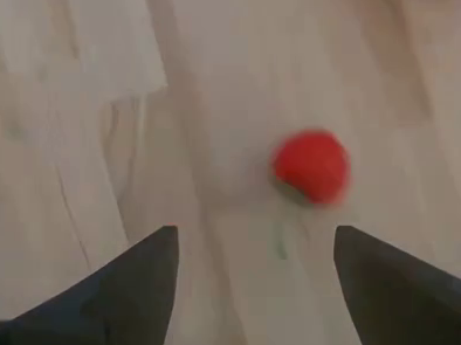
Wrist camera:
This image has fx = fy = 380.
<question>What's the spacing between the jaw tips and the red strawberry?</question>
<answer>8.4 centimetres</answer>
